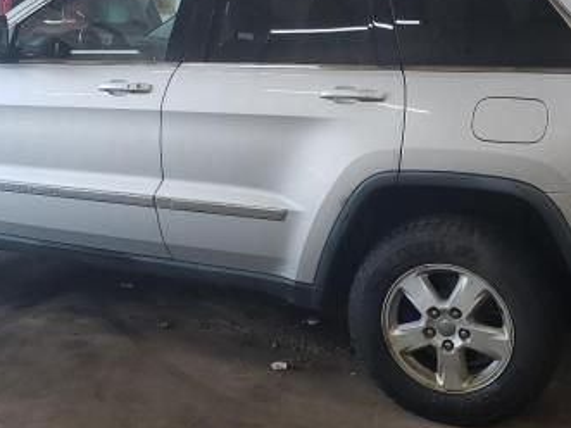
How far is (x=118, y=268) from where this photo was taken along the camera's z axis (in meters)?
3.85

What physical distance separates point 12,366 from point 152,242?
31.3 inches

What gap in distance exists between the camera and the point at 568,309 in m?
3.11

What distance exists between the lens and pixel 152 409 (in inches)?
129

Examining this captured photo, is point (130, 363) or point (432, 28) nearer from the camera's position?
point (432, 28)

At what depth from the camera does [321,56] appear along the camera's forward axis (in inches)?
125

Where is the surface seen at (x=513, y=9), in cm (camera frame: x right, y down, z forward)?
(81, -73, 291)

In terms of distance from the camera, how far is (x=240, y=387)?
349cm

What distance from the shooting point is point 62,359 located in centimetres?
369

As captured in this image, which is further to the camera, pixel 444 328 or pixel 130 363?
pixel 130 363

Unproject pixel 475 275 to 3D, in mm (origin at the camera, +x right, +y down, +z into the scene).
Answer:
(683, 219, 2990)

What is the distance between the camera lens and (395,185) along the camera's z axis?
119 inches

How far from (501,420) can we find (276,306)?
154cm

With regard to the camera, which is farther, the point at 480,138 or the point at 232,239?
the point at 232,239

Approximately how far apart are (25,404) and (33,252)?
3.07 ft

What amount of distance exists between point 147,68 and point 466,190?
1.44 metres

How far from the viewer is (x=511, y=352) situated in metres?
2.99

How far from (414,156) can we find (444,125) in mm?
151

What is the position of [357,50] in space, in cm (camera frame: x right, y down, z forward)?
(28, -62, 312)

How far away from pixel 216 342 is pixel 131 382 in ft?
1.76

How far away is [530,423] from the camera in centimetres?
323
